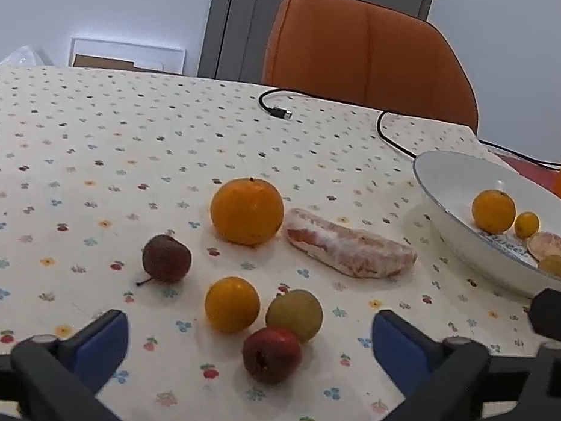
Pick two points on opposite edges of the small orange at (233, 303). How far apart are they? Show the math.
Physical size: about 2.6 cm
Endpoints: (207, 319), (256, 290)
Apparent size = sqrt((256 - 207)^2 + (319 - 290)^2) = 57 px
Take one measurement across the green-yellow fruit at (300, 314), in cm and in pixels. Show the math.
Physical size: about 2.5 cm
Endpoints: (272, 301), (322, 325)
Apparent size = sqrt((322 - 272)^2 + (325 - 301)^2) = 55 px
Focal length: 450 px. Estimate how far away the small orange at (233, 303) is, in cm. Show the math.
Distance from the camera = focal length * physical size / apparent size = 450 * 2.6 / 57 = 20.5 cm
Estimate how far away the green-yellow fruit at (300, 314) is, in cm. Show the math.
Distance from the camera = focal length * physical size / apparent size = 450 * 2.5 / 55 = 20.5 cm
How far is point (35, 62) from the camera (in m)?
1.451
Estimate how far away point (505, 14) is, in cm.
120.9
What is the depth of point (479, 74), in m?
1.361
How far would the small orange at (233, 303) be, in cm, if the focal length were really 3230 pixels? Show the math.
Distance from the camera = focal length * physical size / apparent size = 3230 * 2.6 / 57 = 147.3 cm
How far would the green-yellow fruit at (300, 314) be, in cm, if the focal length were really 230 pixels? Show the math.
Distance from the camera = focal length * physical size / apparent size = 230 * 2.5 / 55 = 10.5 cm
